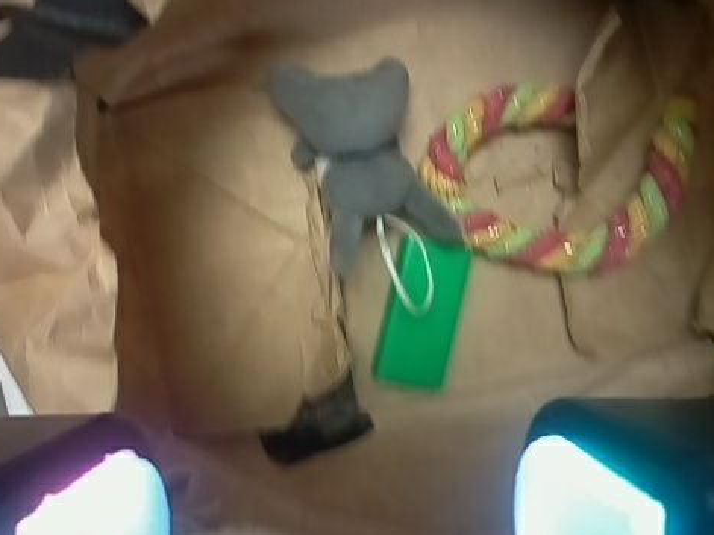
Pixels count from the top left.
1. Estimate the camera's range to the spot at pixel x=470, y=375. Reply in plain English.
Approximately 22.4 centimeters.
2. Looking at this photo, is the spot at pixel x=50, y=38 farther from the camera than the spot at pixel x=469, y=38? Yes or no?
no
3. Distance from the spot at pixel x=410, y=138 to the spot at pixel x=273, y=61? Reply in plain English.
6.9 centimeters or so.
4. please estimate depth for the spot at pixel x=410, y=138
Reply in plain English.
Close to 22.0 centimeters.
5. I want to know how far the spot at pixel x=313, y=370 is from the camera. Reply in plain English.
21.4 centimeters from the camera.
